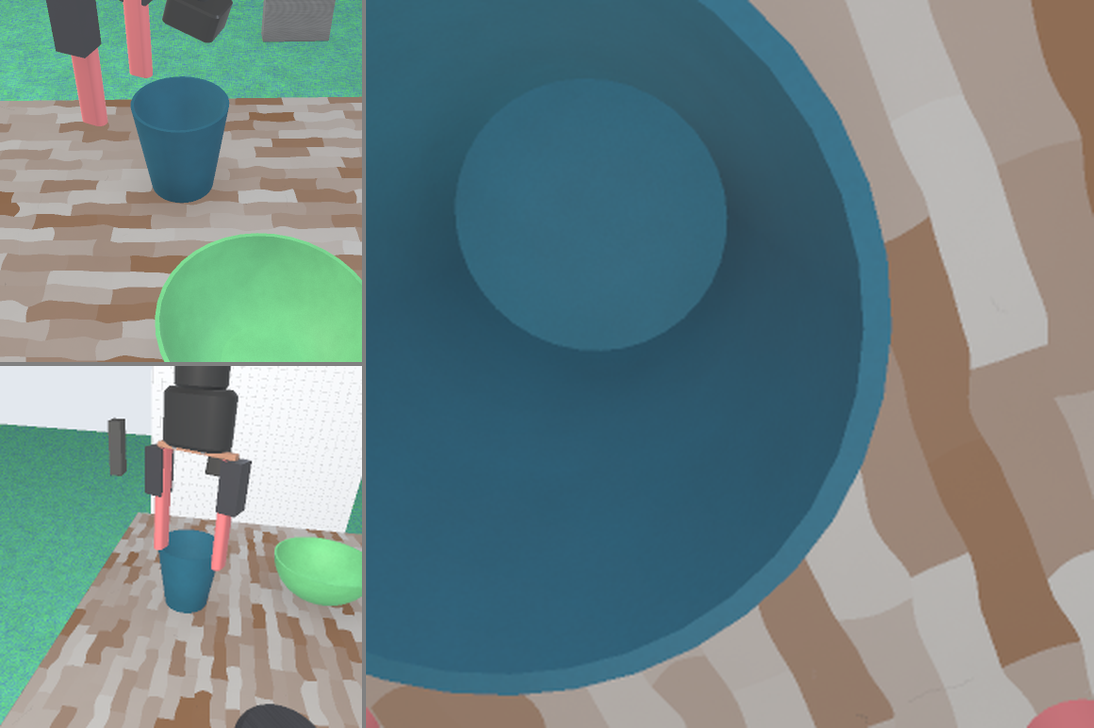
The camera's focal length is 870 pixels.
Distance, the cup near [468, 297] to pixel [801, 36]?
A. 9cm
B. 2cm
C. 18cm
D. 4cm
A
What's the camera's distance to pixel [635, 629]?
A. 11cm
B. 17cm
A
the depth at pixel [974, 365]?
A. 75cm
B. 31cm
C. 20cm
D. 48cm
C
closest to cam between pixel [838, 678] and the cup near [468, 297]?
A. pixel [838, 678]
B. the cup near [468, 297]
B
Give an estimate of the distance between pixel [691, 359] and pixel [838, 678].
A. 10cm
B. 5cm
A
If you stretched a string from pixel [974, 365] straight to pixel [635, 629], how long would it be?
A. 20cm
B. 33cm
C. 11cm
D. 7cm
C
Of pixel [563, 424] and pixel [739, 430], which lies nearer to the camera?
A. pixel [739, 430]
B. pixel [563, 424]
A
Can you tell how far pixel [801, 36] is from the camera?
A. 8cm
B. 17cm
B
